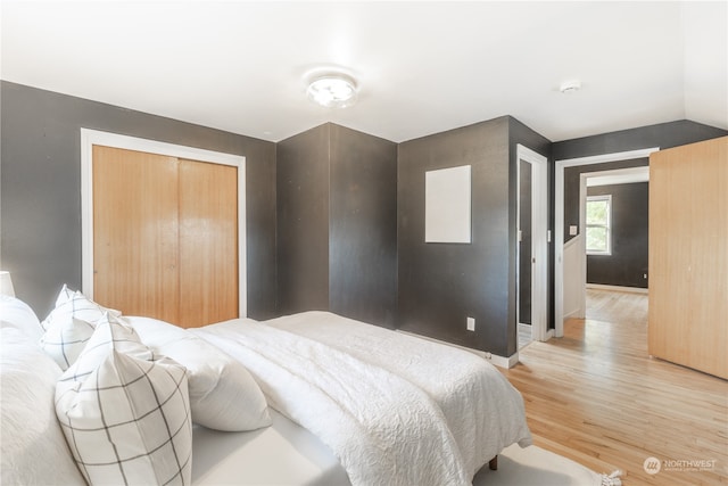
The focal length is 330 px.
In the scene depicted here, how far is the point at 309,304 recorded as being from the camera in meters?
3.41

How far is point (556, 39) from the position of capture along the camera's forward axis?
5.95 feet

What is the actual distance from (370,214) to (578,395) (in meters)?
2.42

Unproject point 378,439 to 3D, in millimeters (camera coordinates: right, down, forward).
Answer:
(43, 599, 996)

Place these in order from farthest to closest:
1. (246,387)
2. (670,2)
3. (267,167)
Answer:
(267,167), (670,2), (246,387)

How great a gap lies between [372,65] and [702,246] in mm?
3117

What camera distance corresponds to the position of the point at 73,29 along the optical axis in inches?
68.4

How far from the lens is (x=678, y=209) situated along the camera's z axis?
2912 millimetres

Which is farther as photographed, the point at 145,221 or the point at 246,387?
the point at 145,221

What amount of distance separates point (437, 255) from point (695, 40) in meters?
2.37

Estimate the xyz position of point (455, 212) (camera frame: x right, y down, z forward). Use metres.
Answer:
(0.94, -0.31, 3.35)

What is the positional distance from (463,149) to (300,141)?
5.57 ft

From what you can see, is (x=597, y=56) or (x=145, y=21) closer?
(x=145, y=21)

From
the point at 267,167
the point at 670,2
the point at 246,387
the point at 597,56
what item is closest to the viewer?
the point at 246,387

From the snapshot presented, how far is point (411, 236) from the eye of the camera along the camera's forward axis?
3783 millimetres

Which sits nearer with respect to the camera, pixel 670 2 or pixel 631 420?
pixel 670 2

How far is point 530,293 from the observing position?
406 cm

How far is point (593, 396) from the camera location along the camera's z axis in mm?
2418

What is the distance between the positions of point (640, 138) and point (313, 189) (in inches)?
129

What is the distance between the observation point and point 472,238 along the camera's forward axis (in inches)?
127

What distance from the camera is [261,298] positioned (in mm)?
3693

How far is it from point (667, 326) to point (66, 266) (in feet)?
16.9

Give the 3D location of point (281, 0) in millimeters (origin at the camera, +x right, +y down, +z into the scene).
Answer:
(-389, -1142, 1541)
